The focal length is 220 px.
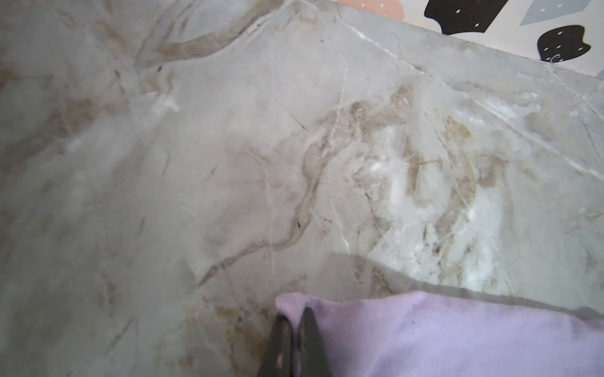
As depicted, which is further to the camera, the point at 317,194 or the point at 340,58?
the point at 340,58

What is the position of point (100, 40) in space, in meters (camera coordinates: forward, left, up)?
(0.112, 0.100, 0.069)

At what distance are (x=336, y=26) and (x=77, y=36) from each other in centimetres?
13.9

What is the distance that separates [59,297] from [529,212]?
0.24 m

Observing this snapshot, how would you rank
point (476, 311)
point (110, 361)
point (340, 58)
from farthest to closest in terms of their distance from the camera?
point (340, 58) > point (476, 311) > point (110, 361)

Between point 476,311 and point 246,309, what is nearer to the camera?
point 246,309

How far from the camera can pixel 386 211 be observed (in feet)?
0.39

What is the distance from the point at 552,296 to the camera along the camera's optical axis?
0.420 feet

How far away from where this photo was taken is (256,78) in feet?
0.41

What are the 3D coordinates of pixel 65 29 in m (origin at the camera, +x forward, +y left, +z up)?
(0.110, 0.115, 0.073)

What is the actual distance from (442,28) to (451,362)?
0.723 feet

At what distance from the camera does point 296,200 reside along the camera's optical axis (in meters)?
0.11

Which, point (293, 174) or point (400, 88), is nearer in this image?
point (293, 174)

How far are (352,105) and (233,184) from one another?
8.1 cm

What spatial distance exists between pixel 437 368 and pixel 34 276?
0.17 metres

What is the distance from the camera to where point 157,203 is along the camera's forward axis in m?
0.10

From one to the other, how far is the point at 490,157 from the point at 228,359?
18.0cm

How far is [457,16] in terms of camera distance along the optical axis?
0.592 feet

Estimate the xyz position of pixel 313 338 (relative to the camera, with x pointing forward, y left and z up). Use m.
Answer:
(0.073, -0.004, -0.046)

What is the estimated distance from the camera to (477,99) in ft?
0.51

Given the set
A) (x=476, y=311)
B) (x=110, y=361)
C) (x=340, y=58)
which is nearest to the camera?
(x=110, y=361)

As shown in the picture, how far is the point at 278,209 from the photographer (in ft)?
0.36

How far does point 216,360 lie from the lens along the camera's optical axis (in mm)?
88
